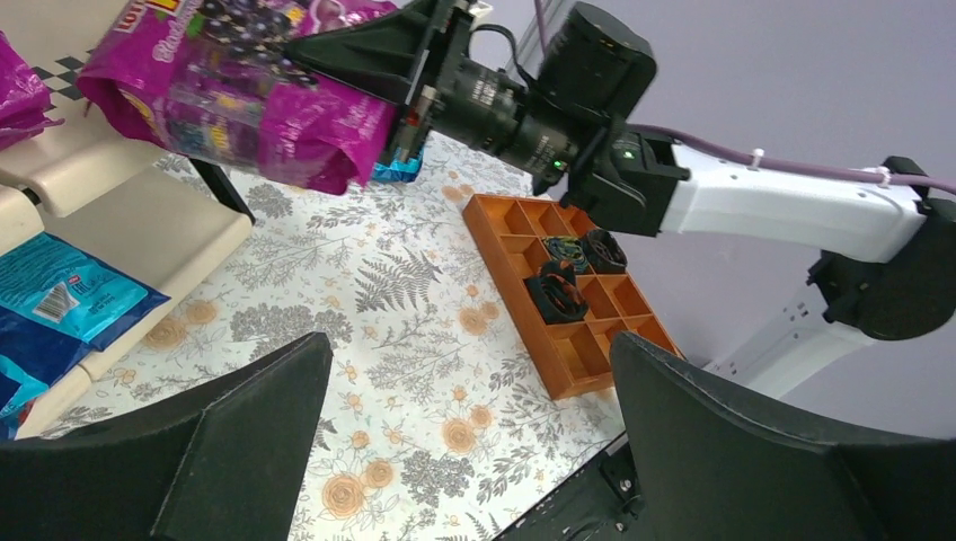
Q1. Lateral offset, tool tip to the magenta bag at [191, 81]?
A1. left by 0.160m

Q2. please estimate depth for the magenta bag at [191, 81]
A2. 0.269m

